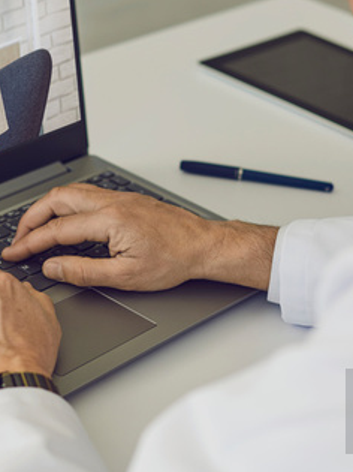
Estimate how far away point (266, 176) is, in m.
1.25
